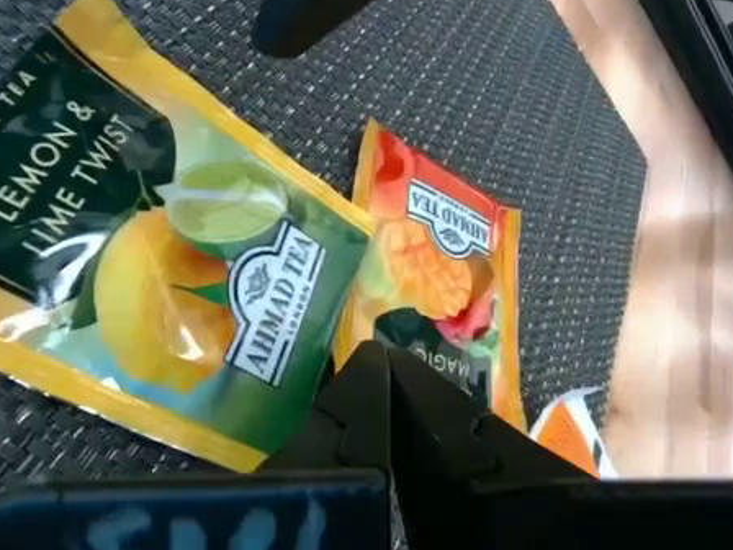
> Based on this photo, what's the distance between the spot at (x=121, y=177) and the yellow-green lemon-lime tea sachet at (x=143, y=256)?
14 mm
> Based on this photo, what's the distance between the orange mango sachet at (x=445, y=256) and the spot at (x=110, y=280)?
86 mm
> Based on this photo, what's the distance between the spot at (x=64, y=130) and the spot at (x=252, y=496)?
77 mm
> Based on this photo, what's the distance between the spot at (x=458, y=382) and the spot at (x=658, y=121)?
243 mm
